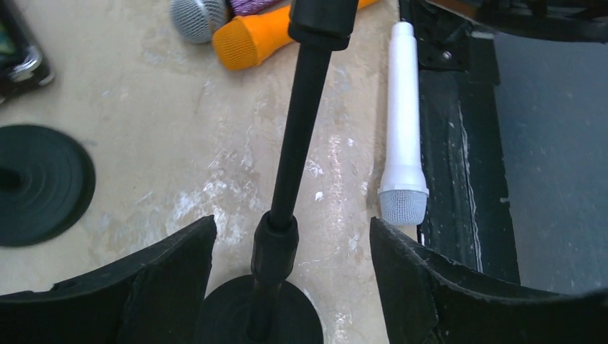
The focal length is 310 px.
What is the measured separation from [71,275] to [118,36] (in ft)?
0.783

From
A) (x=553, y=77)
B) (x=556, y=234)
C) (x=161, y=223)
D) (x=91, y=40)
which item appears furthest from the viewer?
(x=553, y=77)

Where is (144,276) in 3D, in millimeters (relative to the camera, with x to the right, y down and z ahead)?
(-44, 27, 81)

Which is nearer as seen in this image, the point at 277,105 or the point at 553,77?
the point at 277,105

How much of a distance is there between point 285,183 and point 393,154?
202 mm

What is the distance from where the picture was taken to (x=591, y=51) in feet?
1.388

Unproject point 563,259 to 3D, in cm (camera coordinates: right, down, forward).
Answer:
(28.9, 9.7, 34.6)

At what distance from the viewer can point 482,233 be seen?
336mm

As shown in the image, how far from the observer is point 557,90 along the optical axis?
39.8 cm

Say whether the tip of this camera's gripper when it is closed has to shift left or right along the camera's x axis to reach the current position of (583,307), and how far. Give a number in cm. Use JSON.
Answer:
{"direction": "right", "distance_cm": 4.3}

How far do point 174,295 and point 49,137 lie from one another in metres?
0.269

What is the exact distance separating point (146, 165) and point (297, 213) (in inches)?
6.07

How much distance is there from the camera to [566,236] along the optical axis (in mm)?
353

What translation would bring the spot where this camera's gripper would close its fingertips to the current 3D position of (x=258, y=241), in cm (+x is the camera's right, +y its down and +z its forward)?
(-1.8, 1.0, 1.0)

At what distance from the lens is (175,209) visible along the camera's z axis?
0.961 ft

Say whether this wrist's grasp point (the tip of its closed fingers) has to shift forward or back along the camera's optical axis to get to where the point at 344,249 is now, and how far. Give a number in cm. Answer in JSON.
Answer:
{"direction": "forward", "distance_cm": 16.5}

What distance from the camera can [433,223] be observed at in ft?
1.092

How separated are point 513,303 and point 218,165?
0.953 feet

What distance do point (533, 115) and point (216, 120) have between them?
1.258 ft

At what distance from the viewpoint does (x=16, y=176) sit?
0.256 metres

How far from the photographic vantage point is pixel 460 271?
8.6 centimetres

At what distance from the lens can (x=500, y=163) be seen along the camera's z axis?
0.359 meters

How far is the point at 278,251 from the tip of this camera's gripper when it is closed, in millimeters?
19

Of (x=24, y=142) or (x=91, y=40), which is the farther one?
(x=91, y=40)

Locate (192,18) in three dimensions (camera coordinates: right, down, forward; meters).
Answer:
(-0.112, -0.151, 0.295)

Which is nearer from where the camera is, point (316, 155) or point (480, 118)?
point (316, 155)

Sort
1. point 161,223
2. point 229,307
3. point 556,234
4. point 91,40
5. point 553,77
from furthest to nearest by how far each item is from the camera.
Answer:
point 553,77 > point 556,234 > point 91,40 > point 161,223 > point 229,307
